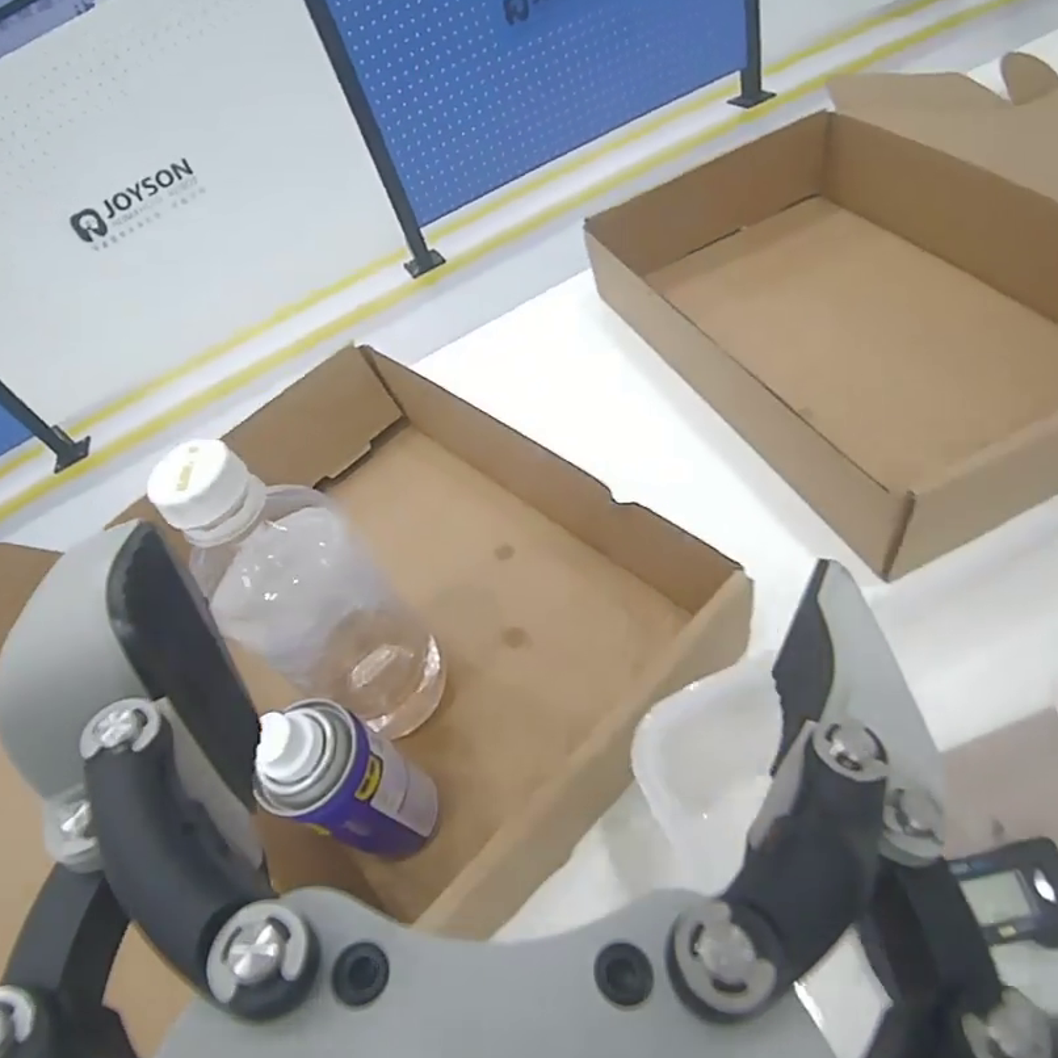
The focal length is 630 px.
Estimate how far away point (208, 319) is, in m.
2.218
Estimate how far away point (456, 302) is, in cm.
213.1
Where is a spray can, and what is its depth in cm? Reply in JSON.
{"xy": [347, 780], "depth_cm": 22.2}
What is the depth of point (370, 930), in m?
0.063
